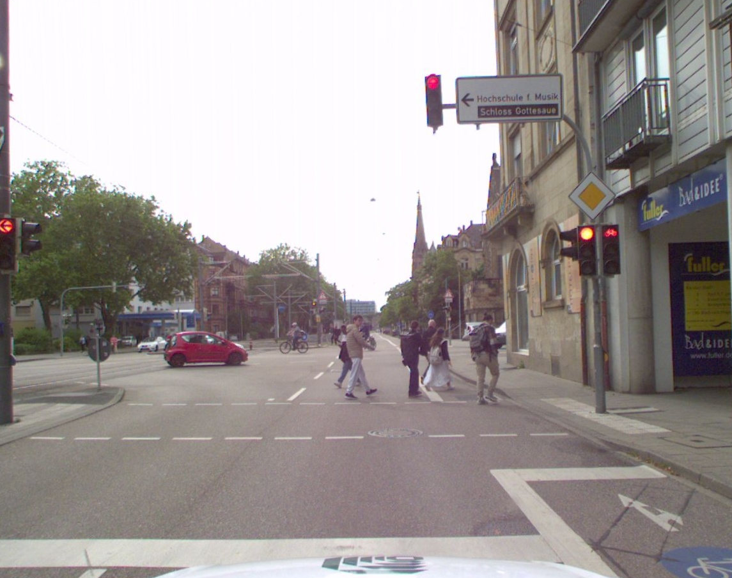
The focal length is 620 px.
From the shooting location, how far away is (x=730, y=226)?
8.84 meters

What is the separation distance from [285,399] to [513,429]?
5.81m

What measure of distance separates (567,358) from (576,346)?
0.79m

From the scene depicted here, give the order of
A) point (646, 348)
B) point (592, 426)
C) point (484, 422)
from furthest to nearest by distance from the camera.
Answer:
point (646, 348) → point (484, 422) → point (592, 426)

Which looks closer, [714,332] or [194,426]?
[194,426]

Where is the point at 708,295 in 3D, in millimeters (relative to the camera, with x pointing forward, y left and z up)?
(12485, -6864, -153)

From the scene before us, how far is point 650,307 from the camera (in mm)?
12287

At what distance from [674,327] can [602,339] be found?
4.48ft

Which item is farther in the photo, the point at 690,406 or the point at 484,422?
the point at 690,406

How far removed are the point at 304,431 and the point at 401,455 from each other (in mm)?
2044

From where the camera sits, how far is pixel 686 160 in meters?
9.95

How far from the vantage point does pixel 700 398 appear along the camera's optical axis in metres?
11.1

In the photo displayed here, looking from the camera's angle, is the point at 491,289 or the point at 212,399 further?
the point at 491,289

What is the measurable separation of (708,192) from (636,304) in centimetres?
308

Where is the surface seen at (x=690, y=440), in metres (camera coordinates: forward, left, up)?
(7.23, -3.81, -1.78)

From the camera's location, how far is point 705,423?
846 cm

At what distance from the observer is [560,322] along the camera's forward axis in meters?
15.6

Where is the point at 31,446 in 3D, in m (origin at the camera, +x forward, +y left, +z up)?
(7.83, 4.29, -2.00)

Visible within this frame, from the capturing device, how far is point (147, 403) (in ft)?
41.0

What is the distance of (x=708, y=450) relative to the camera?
6.57 meters

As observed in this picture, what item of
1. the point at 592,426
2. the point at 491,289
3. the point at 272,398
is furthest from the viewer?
the point at 491,289

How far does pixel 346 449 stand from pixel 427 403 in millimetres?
4754

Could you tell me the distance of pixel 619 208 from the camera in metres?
12.7
